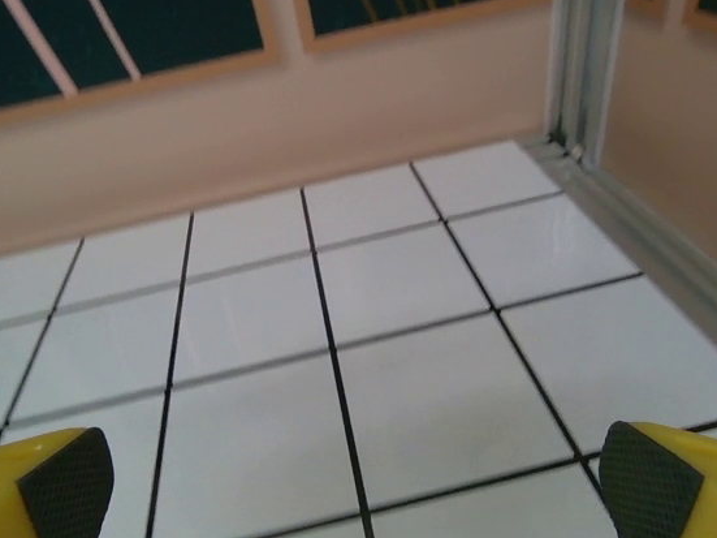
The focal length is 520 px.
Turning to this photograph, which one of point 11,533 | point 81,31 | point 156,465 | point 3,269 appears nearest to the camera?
point 11,533

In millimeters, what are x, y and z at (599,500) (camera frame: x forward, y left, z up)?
(219, -101, -98)

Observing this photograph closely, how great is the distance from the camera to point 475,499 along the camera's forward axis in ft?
0.744

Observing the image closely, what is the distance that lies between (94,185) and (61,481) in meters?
0.442

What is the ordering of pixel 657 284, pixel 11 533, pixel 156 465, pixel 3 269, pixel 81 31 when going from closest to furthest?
pixel 11 533 → pixel 156 465 → pixel 657 284 → pixel 81 31 → pixel 3 269

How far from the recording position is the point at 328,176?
1.571 feet

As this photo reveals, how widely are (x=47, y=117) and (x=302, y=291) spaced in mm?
273

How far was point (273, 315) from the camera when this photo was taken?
0.337m

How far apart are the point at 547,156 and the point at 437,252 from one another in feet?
0.546

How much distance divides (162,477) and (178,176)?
0.963 feet

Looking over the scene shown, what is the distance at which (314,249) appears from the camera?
386 mm

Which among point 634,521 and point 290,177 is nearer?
point 634,521

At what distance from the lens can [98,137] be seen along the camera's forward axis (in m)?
0.436

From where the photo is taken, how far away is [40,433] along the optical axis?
0.289 meters

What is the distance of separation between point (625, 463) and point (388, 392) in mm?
195

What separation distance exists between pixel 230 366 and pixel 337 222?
0.152 metres

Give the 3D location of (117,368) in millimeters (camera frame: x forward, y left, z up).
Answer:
(320, 153, -63)

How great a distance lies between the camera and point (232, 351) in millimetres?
317

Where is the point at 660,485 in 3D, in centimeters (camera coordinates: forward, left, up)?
(7.8, -4.5, -3.2)

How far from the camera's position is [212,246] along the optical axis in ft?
1.342

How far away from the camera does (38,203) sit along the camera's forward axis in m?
0.462

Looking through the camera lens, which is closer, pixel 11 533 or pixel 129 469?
pixel 11 533

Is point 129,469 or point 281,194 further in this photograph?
point 281,194
